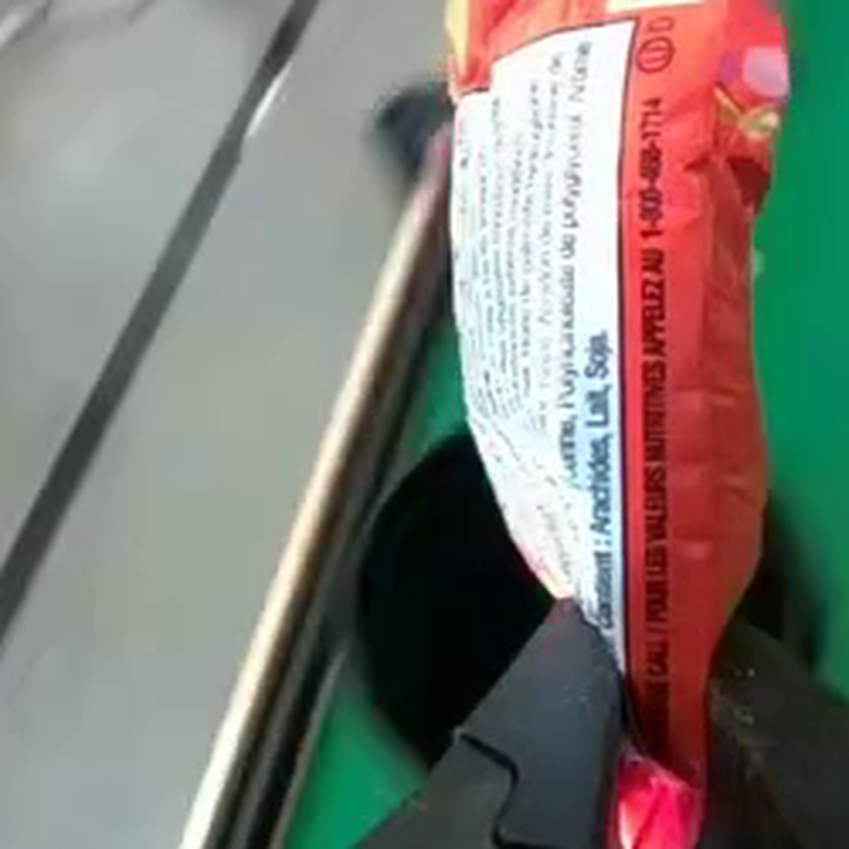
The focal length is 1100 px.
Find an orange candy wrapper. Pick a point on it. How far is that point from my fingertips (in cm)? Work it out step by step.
Where the fingertips would meet: at (648, 651), depth ≈ 11.0 cm
Orange candy wrapper: at (616, 39), depth ≈ 8.5 cm
Ahead = object depth - fingertip depth = 8.5 - 11.0 = -2.5 cm
Right of the fingertips ≈ -0.5 cm
Down from the fingertips ≈ -5.1 cm
Straight-line distance = √(ahead² + right² + down²) = √((-2.5)² + (-0.5)² + (-5.1)²) = 5.7 cm
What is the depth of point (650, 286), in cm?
8.2
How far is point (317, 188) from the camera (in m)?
1.943
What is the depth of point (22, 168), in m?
2.262
